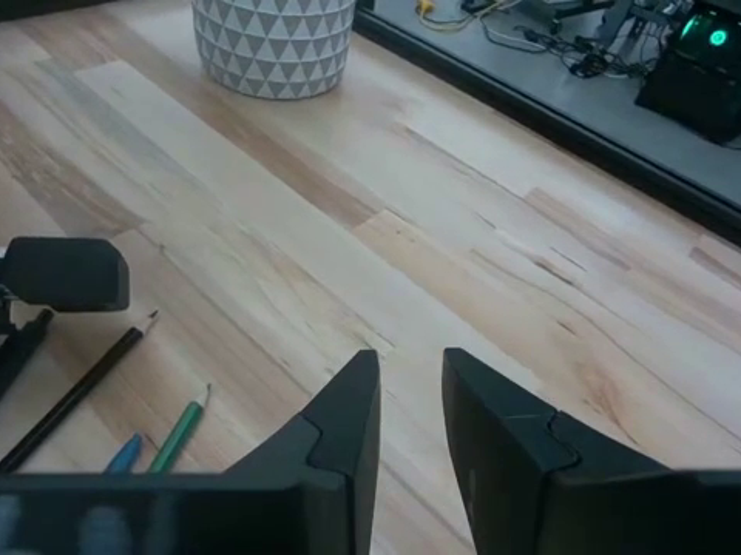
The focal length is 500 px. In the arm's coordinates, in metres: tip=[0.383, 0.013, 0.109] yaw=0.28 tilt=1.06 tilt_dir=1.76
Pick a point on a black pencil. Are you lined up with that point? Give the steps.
Black pencil: at (6, 364)
Going straight down, the gripper lands at: (335, 522)
Error right in the picture ~ -0.155 m
Error up in the picture ~ 0.060 m
Picture right, in the arm's axes = (cos(yaw), sin(yaw)) = (cos(0.28), sin(0.28)) = (0.961, 0.276)
Picture up, in the arm's axes = (-sin(yaw), cos(yaw)) = (-0.276, 0.961)
Move = error right * picture right + error up * picture up = -0.155 * (0.961, 0.276) + 0.060 * (-0.276, 0.961) = (-0.166, 0.015) m
Goal = tip + move = (0.383, 0.013) + (-0.166, 0.015) = (0.217, 0.028) m
Length of the move = sqrt((-0.166)**2 + 0.015**2) = 0.167 m
Lined up (within 0.02 m)? 0.167 >= 0.02, so no
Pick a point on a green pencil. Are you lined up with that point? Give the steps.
Green pencil: at (170, 449)
Going straight down, the gripper lands at: (335, 522)
Error right in the picture ~ -0.073 m
Error up in the picture ~ 0.026 m
Picture right, in the arm's axes = (cos(yaw), sin(yaw)) = (cos(0.28), sin(0.28)) = (0.961, 0.276)
Picture up, in the arm's axes = (-sin(yaw), cos(yaw)) = (-0.276, 0.961)
Move = error right * picture right + error up * picture up = -0.073 * (0.961, 0.276) + 0.026 * (-0.276, 0.961) = (-0.077, 0.005) m
Goal = tip + move = (0.383, 0.013) + (-0.077, 0.005) = (0.306, 0.018) m
Length of the move = sqrt((-0.077)**2 + 0.005**2) = 0.077 m
Lined up (within 0.02 m)? 0.077 >= 0.02, so no
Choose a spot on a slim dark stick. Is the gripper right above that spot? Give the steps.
Slim dark stick: at (23, 449)
Going straight down, the gripper lands at: (335, 522)
Error right in the picture ~ -0.132 m
Error up in the picture ~ 0.022 m
Picture right, in the arm's axes = (cos(yaw), sin(yaw)) = (cos(0.28), sin(0.28)) = (0.961, 0.276)
Picture up, in the arm's axes = (-sin(yaw), cos(yaw)) = (-0.276, 0.961)
Move = error right * picture right + error up * picture up = -0.132 * (0.961, 0.276) + 0.022 * (-0.276, 0.961) = (-0.133, -0.015) m
Goal = tip + move = (0.383, 0.013) + (-0.133, -0.015) = (0.250, -0.002) m
Length of the move = sqrt((-0.133)**2 + (-0.015)**2) = 0.134 m
Lined up (within 0.02 m)? 0.134 >= 0.02, so no
